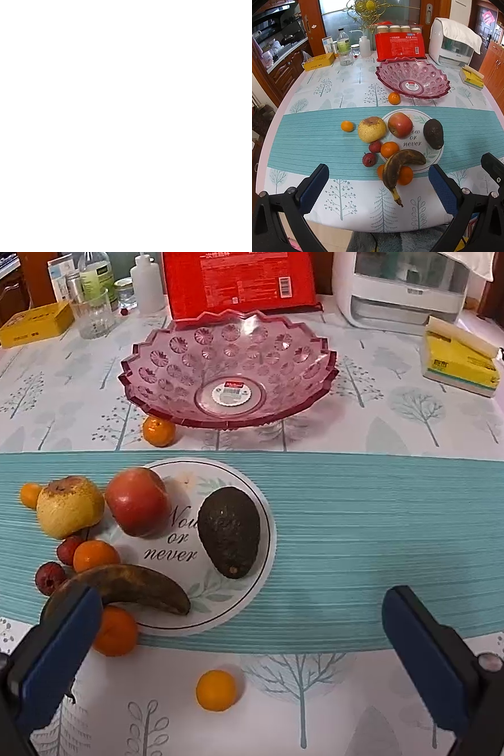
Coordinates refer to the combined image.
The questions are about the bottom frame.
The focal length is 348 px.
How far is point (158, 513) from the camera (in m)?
0.32
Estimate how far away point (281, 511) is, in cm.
35.9
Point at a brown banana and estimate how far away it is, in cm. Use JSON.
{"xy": [133, 589], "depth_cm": 27.3}
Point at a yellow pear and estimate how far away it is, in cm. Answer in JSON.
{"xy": [69, 506], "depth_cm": 30.2}
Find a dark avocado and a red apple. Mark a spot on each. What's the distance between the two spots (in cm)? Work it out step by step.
Dark avocado: pixel (230, 532), depth ~ 29.5 cm
Red apple: pixel (137, 501), depth ~ 30.7 cm
Difference across the image ~ 8.9 cm
Depth difference = 30.7 - 29.5 = 1.2 cm
Distance = sqrt(difference across the image**2 + depth difference**2) = sqrt(8.9**2 + 1.2**2) = 9.0 cm
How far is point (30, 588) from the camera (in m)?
0.31
